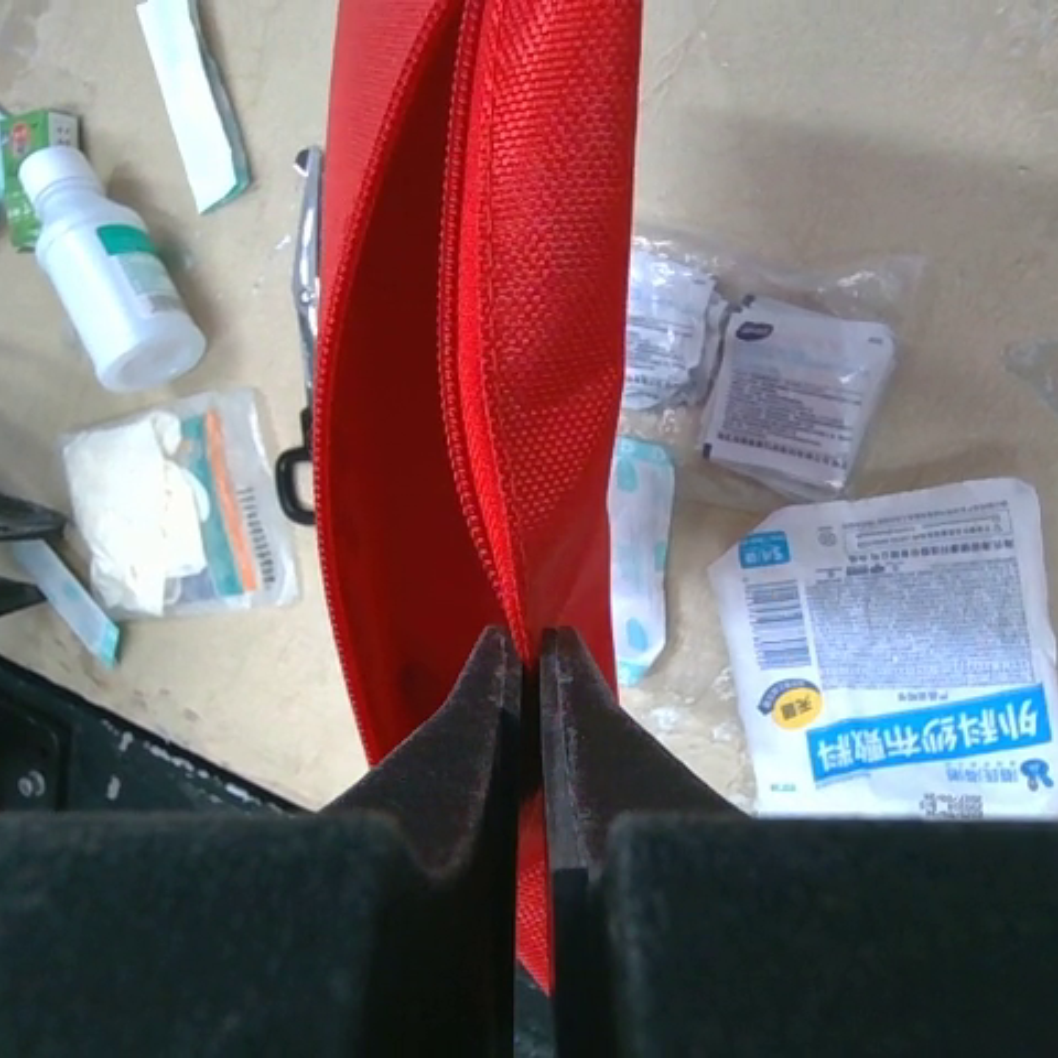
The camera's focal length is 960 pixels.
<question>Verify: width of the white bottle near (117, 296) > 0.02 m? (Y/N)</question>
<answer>Y</answer>
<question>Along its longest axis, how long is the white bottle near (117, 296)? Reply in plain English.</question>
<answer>I'd guess 0.106 m.</answer>
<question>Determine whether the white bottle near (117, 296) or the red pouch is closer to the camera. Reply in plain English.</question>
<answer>The red pouch is closer to the camera.</answer>
